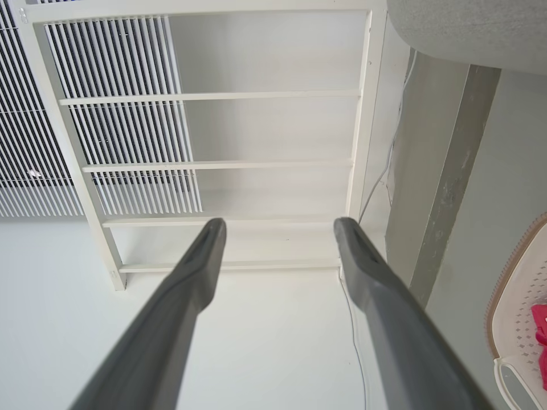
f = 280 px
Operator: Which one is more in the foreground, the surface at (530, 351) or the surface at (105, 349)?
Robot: the surface at (530, 351)
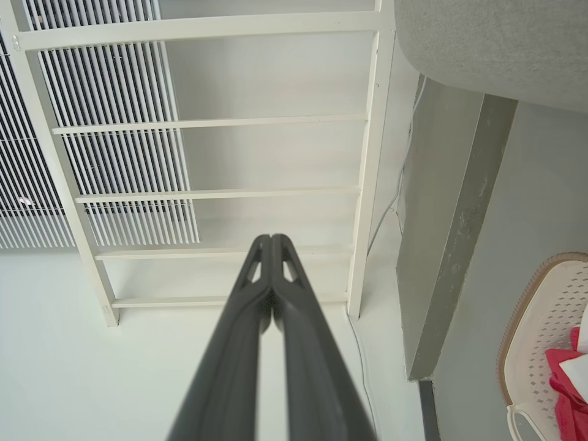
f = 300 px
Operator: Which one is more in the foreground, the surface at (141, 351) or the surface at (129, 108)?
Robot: the surface at (129, 108)
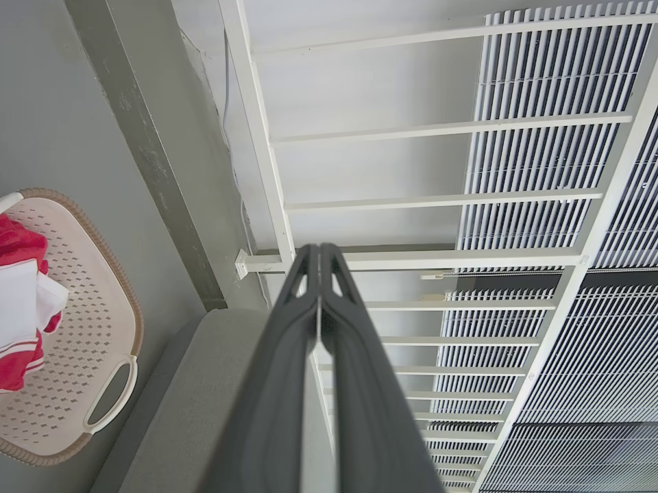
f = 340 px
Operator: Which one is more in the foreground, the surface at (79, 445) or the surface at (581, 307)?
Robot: the surface at (79, 445)
